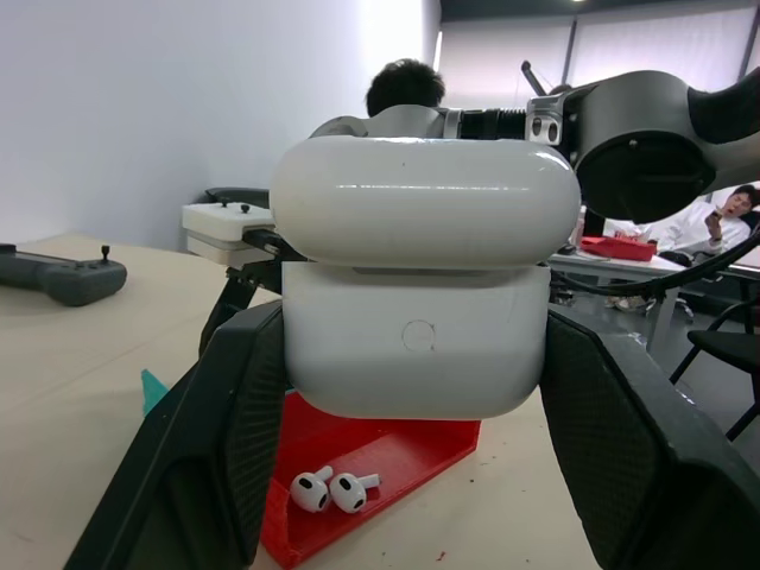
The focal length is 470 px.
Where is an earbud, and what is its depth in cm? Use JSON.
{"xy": [347, 487], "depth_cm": 22.3}
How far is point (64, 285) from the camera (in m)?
0.490
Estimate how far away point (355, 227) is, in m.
0.076
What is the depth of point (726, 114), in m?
0.225
